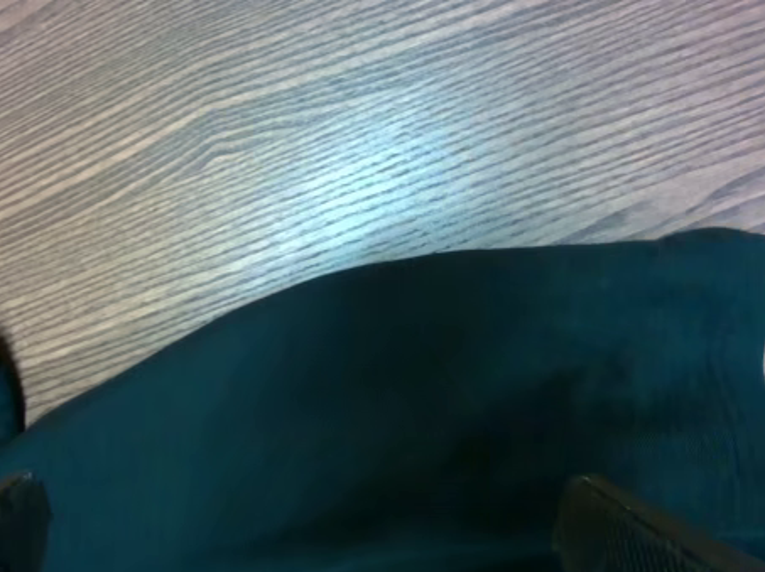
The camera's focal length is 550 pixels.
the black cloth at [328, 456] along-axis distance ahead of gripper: 4.4 in
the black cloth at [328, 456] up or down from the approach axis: down
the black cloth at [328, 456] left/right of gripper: right
